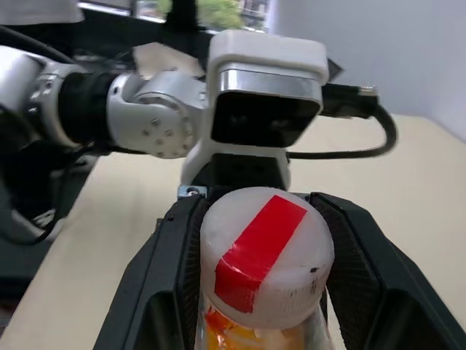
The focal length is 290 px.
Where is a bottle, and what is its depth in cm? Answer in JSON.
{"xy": [267, 255], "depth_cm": 7.3}
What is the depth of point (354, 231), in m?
0.073
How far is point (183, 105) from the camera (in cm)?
20.6
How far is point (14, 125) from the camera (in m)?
0.214
